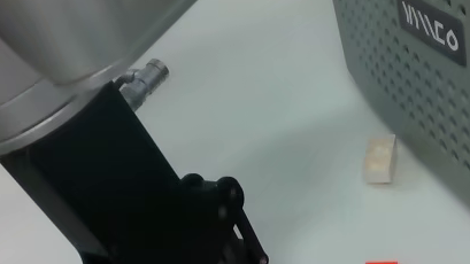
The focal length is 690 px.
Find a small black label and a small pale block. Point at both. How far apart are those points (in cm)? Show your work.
Small black label: pixel (437, 28), depth: about 30.6 cm
Small pale block: pixel (378, 165), depth: about 39.4 cm
Offset in the image plane: about 5.7 cm
Depth offset = 39.4 - 30.6 = 8.8 cm
Straight-line distance = sqrt(offset in the image plane^2 + depth offset^2) = sqrt(5.7^2 + 8.8^2) = 10.5 cm
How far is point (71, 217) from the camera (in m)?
0.222
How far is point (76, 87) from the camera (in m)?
0.194
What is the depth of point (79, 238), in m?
0.234
